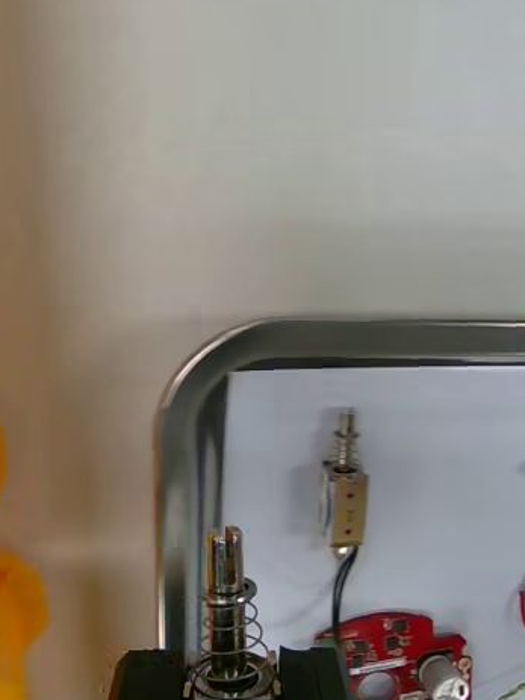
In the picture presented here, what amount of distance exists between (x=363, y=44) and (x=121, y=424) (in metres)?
0.15

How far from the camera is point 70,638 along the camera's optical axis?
0.23m

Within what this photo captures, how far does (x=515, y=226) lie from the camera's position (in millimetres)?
220

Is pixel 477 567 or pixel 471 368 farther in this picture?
pixel 477 567

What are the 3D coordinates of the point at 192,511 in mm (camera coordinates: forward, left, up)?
(193, 23, -54)

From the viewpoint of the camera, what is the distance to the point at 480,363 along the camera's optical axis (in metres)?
0.23

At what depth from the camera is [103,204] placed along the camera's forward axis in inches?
7.46

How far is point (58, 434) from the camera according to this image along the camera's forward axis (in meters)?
0.21

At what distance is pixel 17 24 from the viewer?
17.3 centimetres

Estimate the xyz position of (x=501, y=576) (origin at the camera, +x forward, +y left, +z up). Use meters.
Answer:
(0.259, -0.105, -0.100)

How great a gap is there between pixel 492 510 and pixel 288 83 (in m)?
0.18

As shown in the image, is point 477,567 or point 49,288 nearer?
point 49,288

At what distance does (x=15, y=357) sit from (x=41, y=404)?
1.8cm

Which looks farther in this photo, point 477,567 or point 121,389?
point 477,567

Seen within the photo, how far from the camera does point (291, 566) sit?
0.774 feet

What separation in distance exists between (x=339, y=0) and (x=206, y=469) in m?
0.16

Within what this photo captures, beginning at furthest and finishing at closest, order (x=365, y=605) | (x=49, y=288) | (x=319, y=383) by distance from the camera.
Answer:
(x=365, y=605) → (x=319, y=383) → (x=49, y=288)

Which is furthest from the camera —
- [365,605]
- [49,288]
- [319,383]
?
[365,605]

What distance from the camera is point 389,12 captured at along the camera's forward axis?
192 millimetres

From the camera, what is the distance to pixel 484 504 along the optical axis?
247 mm

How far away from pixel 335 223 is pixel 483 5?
0.08 m

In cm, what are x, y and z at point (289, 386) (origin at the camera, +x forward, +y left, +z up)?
(21.4, -1.0, -1.3)

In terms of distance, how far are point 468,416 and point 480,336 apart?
51 millimetres
